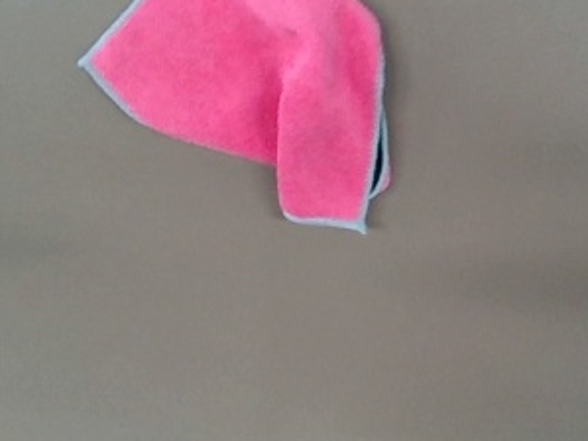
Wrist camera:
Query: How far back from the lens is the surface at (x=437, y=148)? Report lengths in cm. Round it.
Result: From the lens, the surface at (x=437, y=148) is about 55 centimetres away.
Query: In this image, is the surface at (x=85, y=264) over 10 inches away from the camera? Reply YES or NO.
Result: YES
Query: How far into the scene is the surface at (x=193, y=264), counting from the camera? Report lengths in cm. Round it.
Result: The z-distance from the camera to the surface at (x=193, y=264) is 59 centimetres.
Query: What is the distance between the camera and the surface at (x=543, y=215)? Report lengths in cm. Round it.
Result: The depth of the surface at (x=543, y=215) is 55 centimetres.
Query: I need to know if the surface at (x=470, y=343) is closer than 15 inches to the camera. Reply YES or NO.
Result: NO
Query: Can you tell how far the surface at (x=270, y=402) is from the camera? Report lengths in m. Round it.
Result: The distance from the camera to the surface at (x=270, y=402) is 0.62 metres.
